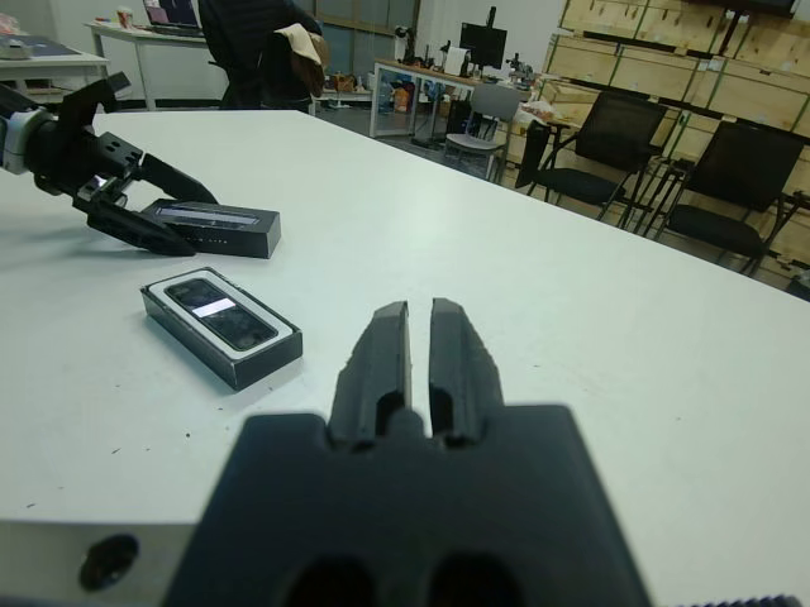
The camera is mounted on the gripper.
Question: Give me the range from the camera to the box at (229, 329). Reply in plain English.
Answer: Looks like 0.2 meters.

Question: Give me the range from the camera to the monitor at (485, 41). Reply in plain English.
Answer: Looks like 3.3 meters.

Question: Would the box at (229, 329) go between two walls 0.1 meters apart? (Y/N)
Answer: Y

